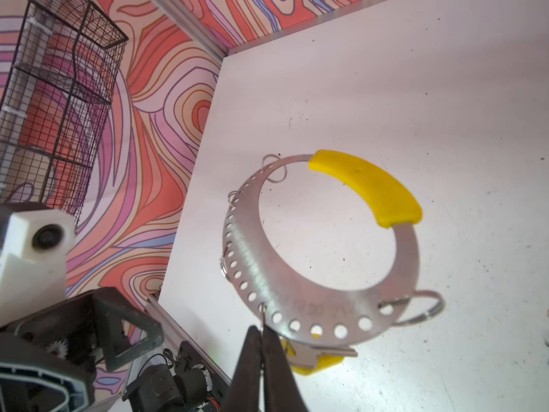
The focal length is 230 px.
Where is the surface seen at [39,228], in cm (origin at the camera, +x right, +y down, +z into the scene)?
(-17.2, 1.5, 15.6)

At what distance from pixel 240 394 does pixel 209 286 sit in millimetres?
507

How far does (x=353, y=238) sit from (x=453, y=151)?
16.8 cm

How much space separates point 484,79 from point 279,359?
0.414m

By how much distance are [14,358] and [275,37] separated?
2.270 ft

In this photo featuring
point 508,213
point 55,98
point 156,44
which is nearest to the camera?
point 508,213

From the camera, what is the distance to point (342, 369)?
34.1cm

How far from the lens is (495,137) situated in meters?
0.300

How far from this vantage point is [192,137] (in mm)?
701

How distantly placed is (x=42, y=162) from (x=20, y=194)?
0.069 meters

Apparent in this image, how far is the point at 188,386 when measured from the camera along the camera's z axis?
1.385 ft

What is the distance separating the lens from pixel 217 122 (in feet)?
2.123

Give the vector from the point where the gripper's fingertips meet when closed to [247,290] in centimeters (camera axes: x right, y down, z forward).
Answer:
(-0.5, -1.5, 0.9)

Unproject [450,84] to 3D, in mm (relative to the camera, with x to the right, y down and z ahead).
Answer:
(243, -158, 339)

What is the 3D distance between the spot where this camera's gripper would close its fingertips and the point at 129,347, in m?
0.177

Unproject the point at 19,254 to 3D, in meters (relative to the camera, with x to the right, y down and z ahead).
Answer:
(-0.178, 0.032, 0.148)

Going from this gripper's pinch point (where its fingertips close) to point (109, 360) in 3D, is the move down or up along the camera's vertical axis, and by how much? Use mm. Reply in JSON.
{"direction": "down", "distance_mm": 76}

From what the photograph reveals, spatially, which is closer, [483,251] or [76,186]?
[483,251]

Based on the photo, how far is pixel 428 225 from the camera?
1.047ft

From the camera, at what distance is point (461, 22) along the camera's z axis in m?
0.346

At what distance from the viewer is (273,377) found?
66mm

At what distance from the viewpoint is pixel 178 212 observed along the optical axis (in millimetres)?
702

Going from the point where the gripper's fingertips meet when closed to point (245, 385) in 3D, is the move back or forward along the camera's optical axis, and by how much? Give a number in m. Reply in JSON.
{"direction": "back", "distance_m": 0.031}

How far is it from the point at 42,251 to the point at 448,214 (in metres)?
0.424

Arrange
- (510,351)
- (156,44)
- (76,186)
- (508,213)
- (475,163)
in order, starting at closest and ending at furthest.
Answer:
1. (510,351)
2. (508,213)
3. (475,163)
4. (76,186)
5. (156,44)

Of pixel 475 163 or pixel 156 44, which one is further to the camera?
pixel 156 44

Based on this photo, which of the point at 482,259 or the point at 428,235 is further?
the point at 428,235
